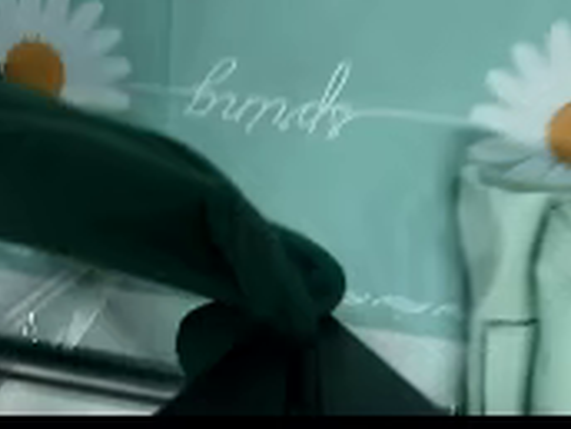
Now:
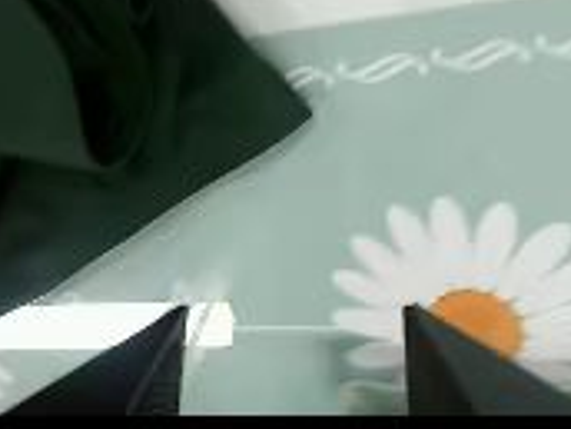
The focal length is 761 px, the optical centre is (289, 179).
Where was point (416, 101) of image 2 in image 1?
out of view
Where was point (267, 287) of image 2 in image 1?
[424, 76]
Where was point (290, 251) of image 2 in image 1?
[459, 44]
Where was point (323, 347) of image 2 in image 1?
[452, 139]
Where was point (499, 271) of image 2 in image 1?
out of view
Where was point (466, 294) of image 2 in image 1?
out of view
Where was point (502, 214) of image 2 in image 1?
out of view
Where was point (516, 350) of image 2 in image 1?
out of view
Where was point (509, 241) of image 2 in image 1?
out of view
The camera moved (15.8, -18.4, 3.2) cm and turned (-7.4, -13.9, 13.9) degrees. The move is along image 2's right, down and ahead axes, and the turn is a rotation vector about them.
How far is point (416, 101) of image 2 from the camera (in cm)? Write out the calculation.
Match in image 1: out of view, so can't triangulate
Depth by eye ≈ 28.2 cm
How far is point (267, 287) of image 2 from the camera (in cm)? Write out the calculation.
Match in image 1: (424, 76)
Lens distortion: small
Without the rotation = (424, 76) rotated by (7.4, 13.9, -13.9) degrees = (587, -94)
Disparity in y = -94 - 287 = -381 px
Pixels from centre = -94 - 179 = -273 px
Depth = (focal length × move down - pixels from centre × move ahead) / disparity = (761 × (-18.4) - (-273) × 3.2) / (-381) = (-14002.4 - (-873.6)) / (-381) = -13128.8 / (-381) = 34.5 cm
